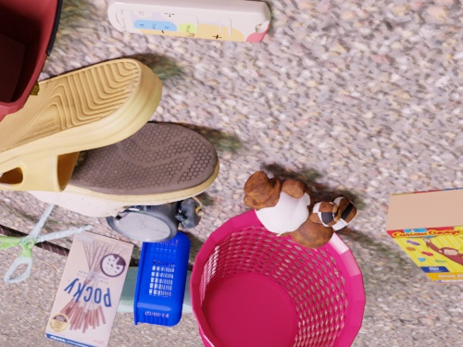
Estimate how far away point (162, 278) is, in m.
1.030
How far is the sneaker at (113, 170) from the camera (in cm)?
86.8
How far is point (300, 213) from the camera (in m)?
0.823
